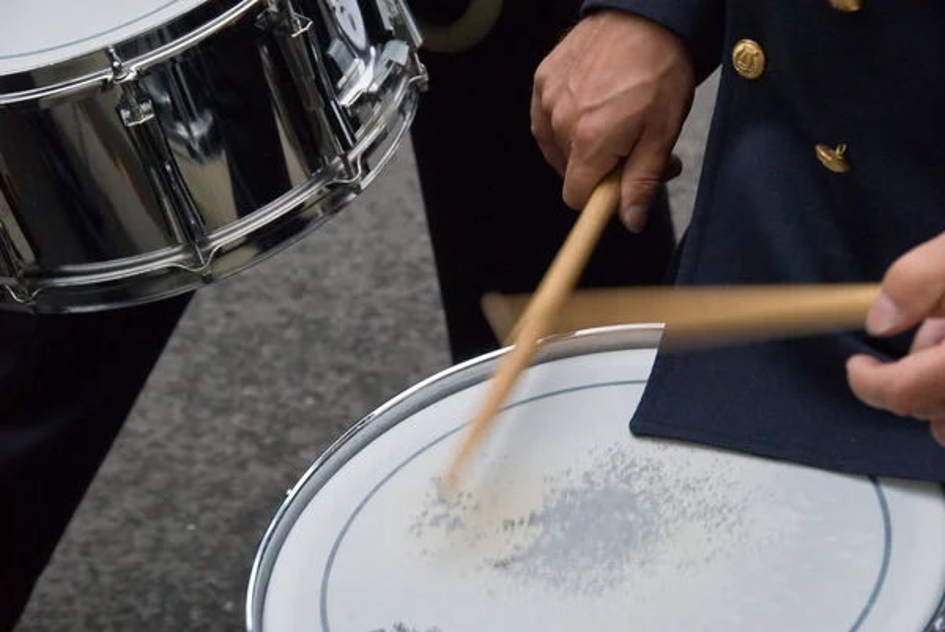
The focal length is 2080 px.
Measure the drum lug at (158, 158) for me, longest side. Use m. A rough figure will do.

0.14 m.

Is the drum lug at (158, 158) more than 0.039 m in width?

Nope.

Across, is the wooden drumstick at (544, 308) bigger than 0.027 m?

Nope.

